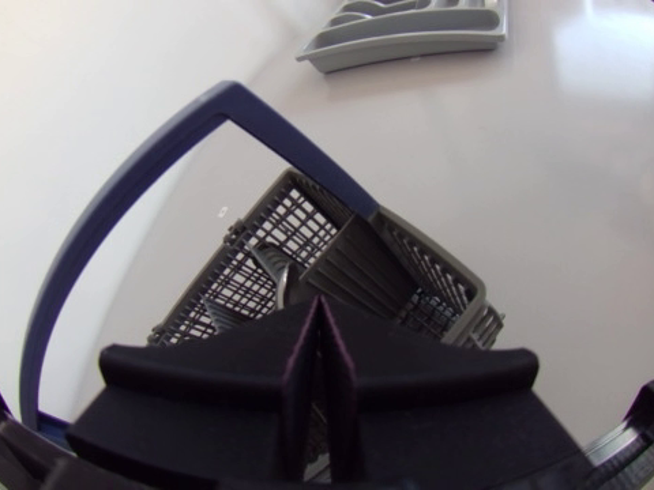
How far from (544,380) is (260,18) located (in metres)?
0.97

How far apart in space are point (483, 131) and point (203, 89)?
25.49 inches

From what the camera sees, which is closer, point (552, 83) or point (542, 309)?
point (542, 309)

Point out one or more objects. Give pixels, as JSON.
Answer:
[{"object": "spoon", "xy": [274, 274]}, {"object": "basket", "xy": [440, 291]}, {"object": "organizer", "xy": [406, 31]}]

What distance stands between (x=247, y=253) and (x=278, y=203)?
4.0 cm

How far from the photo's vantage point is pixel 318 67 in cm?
48.7

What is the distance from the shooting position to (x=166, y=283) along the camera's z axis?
45.6 centimetres

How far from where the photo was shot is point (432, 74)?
348 millimetres

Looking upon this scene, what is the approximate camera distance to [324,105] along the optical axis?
44.7 centimetres

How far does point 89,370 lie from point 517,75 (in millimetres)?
937

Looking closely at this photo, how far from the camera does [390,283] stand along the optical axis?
0.20 metres

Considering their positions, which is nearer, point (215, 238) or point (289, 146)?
point (289, 146)

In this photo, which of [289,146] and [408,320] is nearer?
[289,146]

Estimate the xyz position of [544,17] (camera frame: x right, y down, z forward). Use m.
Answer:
(0.333, -0.331, 0.278)

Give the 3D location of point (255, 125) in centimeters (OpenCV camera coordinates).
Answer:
(-2.4, -4.0, 9.7)

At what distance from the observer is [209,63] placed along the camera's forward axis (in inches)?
24.79

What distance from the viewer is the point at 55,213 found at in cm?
44.8

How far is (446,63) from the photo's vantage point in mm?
343
